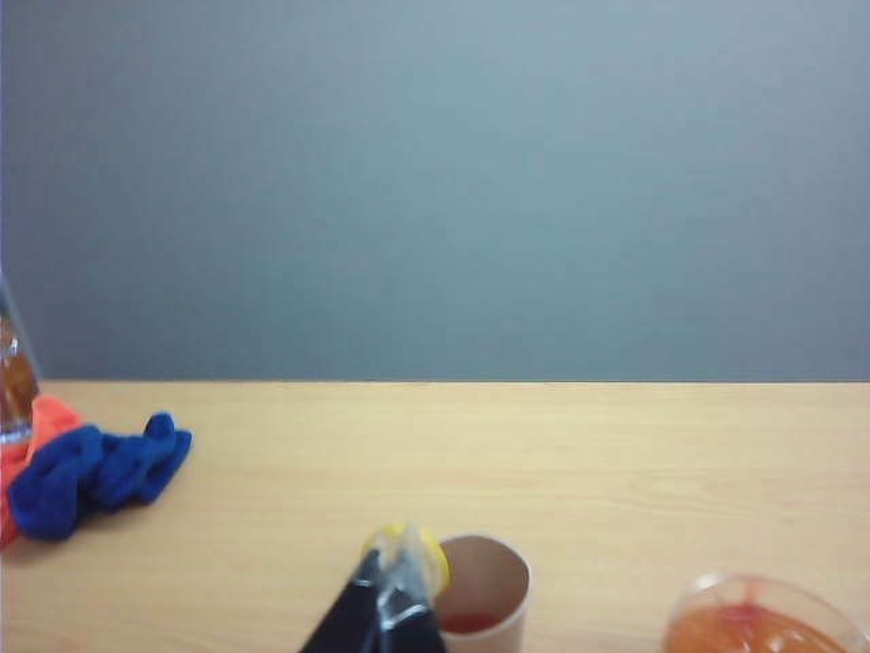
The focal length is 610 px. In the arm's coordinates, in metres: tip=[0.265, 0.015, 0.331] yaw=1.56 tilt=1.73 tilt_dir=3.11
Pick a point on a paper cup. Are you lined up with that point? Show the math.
Paper cup: pixel (492, 599)
Going straight down, the gripper lands: below the picture
Gap right in the picture ~ 0.014 m
Gap up in the picture ~ 0.234 m
Picture right, in the arm's axes = (cos(yaw), sin(yaw)) = (cos(1.56), sin(1.56)) = (0.011, 1.000)
Picture up, in the arm's axes = (-sin(yaw), cos(yaw)) = (-1.000, 0.011)
Move = gap right * picture right + gap up * picture up = 0.014 * (0.011, 1.000) + 0.234 * (-1.000, 0.011) = (-0.234, 0.017) m
New position = tip + move = (0.265, 0.015) + (-0.234, 0.017) = (0.031, 0.032) m
Distance to move = sqrt((-0.234)**2 + 0.017**2) = 0.235 m
Lined up (within 0.02 m)? 0.235 >= 0.02, so no
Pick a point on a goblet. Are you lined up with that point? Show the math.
Goblet: pixel (761, 633)
Going straight down, the gripper lands: below the picture
Gap right in the picture ~ 0.105 m
Gap up in the picture ~ 0.087 m
Picture right, in the arm's axes = (cos(yaw), sin(yaw)) = (cos(1.56), sin(1.56)) = (0.011, 1.000)
Picture up, in the arm's axes = (-sin(yaw), cos(yaw)) = (-1.000, 0.011)
Move = gap right * picture right + gap up * picture up = 0.105 * (0.011, 1.000) + 0.087 * (-1.000, 0.011) = (-0.086, 0.106) m
New position = tip + move = (0.265, 0.015) + (-0.086, 0.106) = (0.179, 0.121) m
Distance to move = sqrt((-0.086)**2 + 0.106**2) = 0.136 m
Lined up (within 0.02 m)? 0.136 >= 0.02, so no
